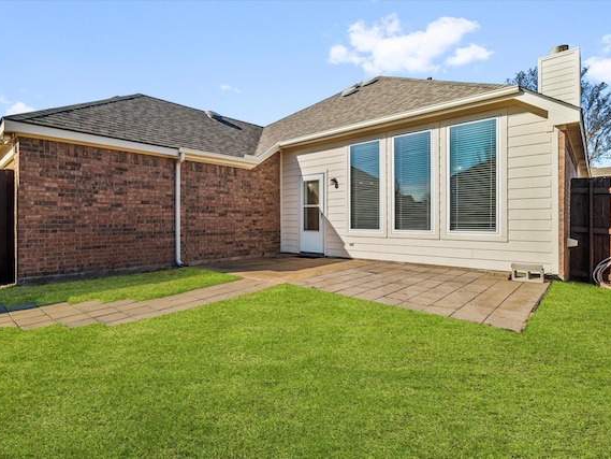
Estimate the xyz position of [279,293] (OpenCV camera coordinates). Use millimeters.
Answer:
(-392, 972, 4804)

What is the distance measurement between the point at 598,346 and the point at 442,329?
4.24ft

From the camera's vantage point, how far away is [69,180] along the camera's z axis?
241 inches

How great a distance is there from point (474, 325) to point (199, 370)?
280 centimetres

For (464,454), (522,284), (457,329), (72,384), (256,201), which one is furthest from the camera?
(256,201)

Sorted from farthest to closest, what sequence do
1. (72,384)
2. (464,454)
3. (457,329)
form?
1. (457,329)
2. (72,384)
3. (464,454)

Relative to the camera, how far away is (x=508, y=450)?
5.48 ft

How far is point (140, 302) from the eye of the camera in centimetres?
453

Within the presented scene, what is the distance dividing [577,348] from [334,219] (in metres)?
6.31

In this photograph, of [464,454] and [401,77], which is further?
[401,77]

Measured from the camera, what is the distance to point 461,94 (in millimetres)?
6754

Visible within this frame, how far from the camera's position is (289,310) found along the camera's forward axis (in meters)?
4.06

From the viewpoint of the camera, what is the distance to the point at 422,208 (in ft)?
24.0

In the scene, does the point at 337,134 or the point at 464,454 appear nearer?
the point at 464,454

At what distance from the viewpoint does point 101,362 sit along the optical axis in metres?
2.66

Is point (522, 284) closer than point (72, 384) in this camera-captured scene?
No

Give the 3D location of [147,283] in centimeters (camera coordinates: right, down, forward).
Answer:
(-291, 99, 579)

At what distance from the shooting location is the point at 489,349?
287 centimetres

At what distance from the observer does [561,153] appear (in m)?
5.68

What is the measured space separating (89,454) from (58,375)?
45.2 inches

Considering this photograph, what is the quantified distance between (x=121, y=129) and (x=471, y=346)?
8.01 metres

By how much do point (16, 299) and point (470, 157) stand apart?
8413mm

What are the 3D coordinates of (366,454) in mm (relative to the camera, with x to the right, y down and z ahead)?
(309, 1138, 1625)
